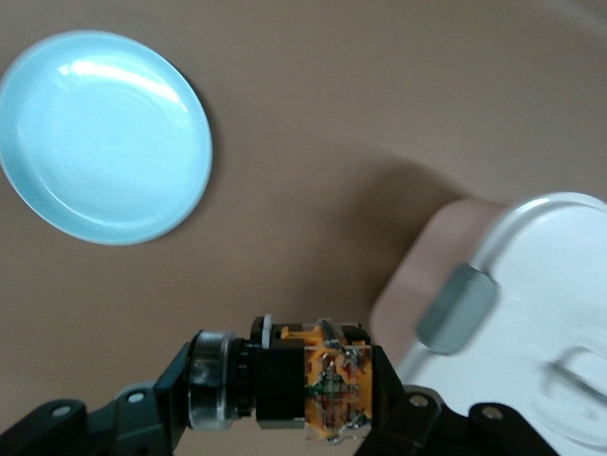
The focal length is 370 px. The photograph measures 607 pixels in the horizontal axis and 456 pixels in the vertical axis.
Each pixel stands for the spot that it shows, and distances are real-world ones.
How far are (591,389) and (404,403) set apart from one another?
279 mm

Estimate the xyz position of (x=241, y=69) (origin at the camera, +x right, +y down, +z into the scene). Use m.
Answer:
(-0.061, -0.153, 0.345)

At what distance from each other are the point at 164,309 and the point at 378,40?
0.350 m

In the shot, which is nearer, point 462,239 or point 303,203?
point 462,239

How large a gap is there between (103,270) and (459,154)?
0.391m

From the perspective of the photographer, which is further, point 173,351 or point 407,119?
point 173,351

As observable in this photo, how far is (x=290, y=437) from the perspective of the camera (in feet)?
1.479

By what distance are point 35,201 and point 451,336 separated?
378 mm

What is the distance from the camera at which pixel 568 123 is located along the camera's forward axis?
1.293 feet

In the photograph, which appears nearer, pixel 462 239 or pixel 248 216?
pixel 462 239

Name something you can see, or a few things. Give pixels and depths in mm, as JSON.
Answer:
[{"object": "switch", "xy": [309, 384], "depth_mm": 126}]

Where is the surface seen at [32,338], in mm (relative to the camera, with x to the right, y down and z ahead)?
(-289, 112, 384)

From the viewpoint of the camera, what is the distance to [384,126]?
0.373m

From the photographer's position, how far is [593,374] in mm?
290

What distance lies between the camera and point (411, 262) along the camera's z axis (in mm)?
393

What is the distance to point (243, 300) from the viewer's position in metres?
0.401

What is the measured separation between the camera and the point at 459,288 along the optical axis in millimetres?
261

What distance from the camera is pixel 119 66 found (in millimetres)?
324
